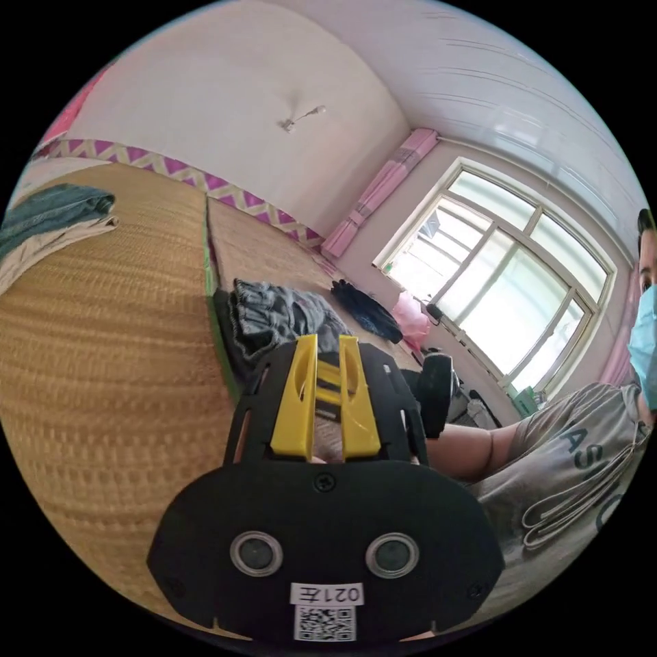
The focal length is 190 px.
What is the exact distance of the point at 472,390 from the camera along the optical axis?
1.691m

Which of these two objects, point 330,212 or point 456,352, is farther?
point 330,212

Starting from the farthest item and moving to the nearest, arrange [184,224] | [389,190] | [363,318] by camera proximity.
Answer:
[389,190] → [363,318] → [184,224]

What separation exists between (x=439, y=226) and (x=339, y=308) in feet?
7.966

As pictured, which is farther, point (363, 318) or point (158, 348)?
point (363, 318)

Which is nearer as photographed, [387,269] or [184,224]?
[184,224]

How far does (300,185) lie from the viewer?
215.4 cm

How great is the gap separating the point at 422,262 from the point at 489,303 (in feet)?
3.486

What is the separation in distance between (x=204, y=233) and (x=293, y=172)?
2.080m

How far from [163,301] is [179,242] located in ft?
1.151

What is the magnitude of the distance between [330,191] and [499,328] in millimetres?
2957

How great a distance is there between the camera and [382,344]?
1.067 m

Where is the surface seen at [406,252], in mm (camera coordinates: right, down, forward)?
(1098, -1188, 2552)

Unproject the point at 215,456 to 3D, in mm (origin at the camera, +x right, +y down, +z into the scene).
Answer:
(-155, 162, 197)

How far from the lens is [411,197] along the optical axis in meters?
2.275

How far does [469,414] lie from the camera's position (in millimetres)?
1573

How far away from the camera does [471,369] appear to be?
5.915 ft

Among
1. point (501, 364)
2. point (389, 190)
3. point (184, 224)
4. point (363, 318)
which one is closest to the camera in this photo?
point (184, 224)

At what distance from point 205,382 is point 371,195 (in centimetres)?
315.3

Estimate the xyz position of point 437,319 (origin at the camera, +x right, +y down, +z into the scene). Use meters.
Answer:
(1.240, -0.176, 2.057)

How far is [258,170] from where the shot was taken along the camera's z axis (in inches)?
68.15

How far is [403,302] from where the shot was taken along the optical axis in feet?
5.950

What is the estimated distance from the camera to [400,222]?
2.395 meters
